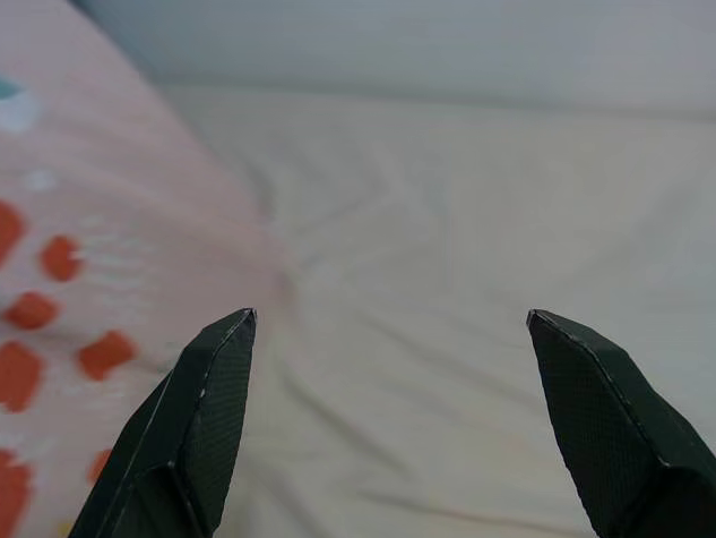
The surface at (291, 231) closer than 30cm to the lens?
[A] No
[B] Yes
A
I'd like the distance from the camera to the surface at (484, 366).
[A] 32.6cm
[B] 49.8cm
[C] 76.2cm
B
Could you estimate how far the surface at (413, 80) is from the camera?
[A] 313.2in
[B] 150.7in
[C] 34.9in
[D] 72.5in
C
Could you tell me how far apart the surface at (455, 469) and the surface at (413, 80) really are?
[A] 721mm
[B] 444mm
A
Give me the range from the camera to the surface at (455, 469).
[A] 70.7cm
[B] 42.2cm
B
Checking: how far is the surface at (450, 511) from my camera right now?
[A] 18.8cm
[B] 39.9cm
B
